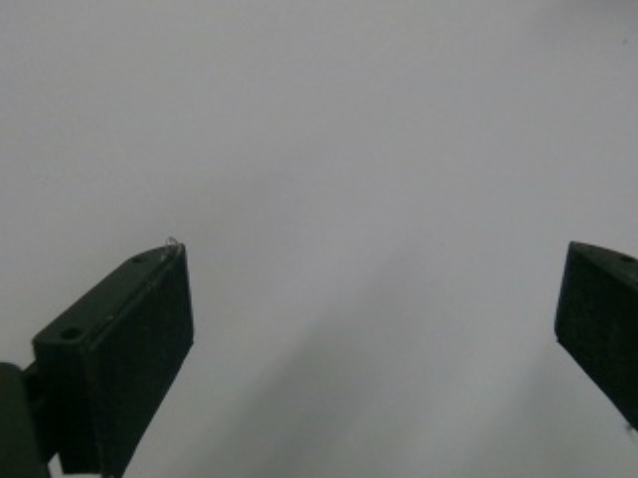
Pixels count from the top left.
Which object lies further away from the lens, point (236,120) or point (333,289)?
point (236,120)
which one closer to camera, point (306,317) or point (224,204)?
point (306,317)
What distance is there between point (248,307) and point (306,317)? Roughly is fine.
~2 cm
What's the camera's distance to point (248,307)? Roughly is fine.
~16 cm
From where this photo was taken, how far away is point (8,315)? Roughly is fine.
~16 cm
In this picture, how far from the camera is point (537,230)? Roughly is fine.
~18 cm
